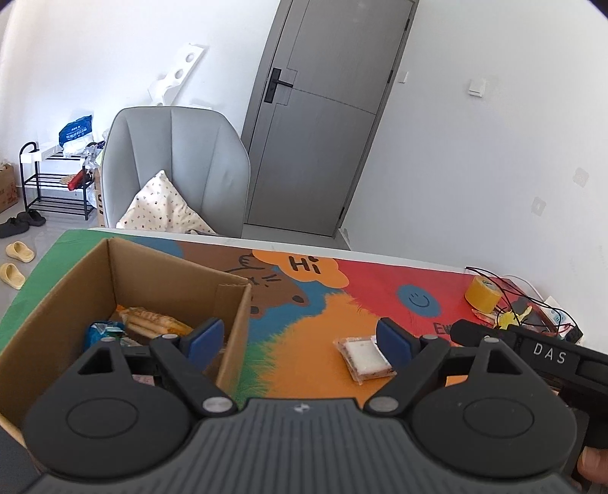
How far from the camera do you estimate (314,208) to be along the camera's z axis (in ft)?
6.757

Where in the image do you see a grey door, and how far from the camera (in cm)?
[323,114], 167.5 cm

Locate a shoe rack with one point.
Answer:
(53,182)

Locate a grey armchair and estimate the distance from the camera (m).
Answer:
[182,167], 0.770 m

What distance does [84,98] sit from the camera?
122.9 cm

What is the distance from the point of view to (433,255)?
1.195 m

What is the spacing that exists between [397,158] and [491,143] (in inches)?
27.49

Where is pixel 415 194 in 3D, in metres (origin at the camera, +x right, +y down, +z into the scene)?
(0.596, -0.311, 1.363)

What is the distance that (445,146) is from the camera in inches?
45.32

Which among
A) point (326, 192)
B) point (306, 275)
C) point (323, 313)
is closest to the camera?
point (323, 313)

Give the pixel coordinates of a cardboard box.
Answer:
(235, 315)

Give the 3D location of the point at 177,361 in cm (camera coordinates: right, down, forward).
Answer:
(-3.8, 3.3, 7.7)

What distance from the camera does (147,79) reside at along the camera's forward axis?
1.300m

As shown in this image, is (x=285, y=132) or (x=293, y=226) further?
(x=293, y=226)

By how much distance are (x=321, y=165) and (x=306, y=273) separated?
1569 millimetres

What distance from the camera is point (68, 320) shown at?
0.176 meters

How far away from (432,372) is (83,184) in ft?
6.488

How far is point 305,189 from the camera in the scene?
6.427 feet

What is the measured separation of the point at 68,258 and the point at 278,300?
0.323 meters

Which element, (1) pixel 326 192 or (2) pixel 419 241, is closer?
(2) pixel 419 241

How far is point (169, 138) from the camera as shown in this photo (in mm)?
716
